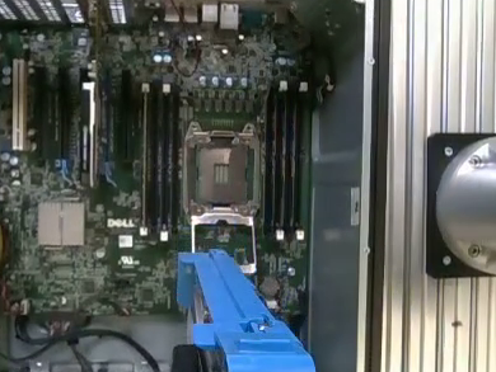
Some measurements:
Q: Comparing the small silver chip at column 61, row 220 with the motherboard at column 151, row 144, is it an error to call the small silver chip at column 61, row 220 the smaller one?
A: No
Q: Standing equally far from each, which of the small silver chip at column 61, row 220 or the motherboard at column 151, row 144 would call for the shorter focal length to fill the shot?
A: The motherboard
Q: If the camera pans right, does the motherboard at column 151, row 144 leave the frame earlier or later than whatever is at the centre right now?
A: Earlier
